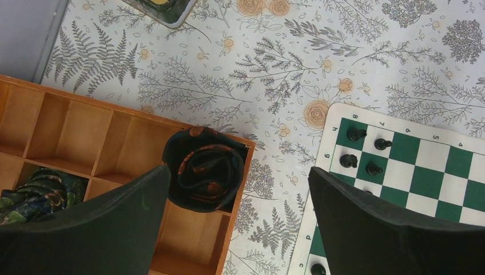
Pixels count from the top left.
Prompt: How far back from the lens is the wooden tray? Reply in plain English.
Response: Roughly 328 mm from the viewpoint.

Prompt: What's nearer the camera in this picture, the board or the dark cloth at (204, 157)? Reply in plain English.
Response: Looks like the dark cloth.

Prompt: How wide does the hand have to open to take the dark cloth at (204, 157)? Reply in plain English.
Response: I'd put it at 86 mm.

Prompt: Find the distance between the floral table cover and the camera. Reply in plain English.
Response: Close to 336 mm.

